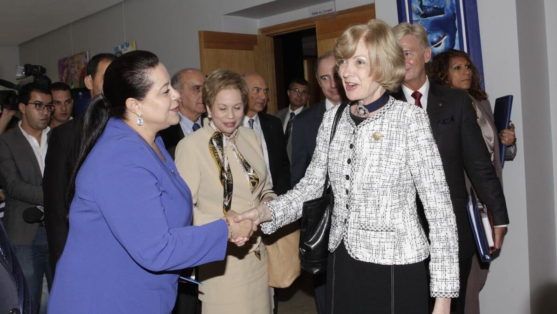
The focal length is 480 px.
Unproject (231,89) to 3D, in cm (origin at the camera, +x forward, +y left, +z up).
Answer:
(282, 28, 40)

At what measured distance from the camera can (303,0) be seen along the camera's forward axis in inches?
226

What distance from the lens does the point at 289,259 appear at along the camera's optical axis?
2.85 m

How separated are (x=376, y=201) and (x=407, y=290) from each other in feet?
1.21

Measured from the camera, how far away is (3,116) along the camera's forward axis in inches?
165

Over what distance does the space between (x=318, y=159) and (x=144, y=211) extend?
2.94 feet

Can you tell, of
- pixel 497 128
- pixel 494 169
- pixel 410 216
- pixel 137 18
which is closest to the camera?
pixel 410 216

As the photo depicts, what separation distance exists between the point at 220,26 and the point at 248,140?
146 inches

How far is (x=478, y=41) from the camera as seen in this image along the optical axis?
343 centimetres

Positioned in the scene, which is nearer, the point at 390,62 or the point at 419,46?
the point at 390,62

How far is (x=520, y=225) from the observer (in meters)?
3.34

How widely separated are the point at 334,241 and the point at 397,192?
1.17 ft

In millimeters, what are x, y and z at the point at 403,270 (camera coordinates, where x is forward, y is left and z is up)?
(1848, -485, -440)

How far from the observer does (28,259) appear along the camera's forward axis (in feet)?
11.1

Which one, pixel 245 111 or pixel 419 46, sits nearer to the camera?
pixel 419 46

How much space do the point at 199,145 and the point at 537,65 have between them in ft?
8.66

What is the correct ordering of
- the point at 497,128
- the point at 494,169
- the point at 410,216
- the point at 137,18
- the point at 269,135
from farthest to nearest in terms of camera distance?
the point at 137,18, the point at 269,135, the point at 497,128, the point at 494,169, the point at 410,216

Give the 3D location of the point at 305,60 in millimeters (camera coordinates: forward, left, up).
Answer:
(11560, -650, 2345)

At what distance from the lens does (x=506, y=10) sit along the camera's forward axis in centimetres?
328

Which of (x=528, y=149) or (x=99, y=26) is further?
(x=99, y=26)

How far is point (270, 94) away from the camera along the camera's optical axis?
22.6 feet

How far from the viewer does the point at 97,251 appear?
164 cm

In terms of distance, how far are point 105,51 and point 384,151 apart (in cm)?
762
